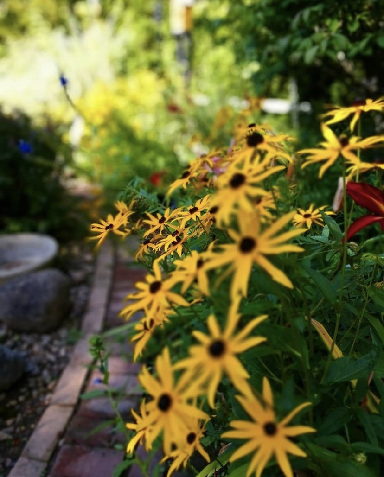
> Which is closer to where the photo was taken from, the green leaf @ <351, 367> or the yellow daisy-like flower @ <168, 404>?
yellow daisy-like flower
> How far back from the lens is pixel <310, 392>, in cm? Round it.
72
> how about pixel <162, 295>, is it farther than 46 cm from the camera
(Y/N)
Y.
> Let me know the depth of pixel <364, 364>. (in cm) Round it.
74
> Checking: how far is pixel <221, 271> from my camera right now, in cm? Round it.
64
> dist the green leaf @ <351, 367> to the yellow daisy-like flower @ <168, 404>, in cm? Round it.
22
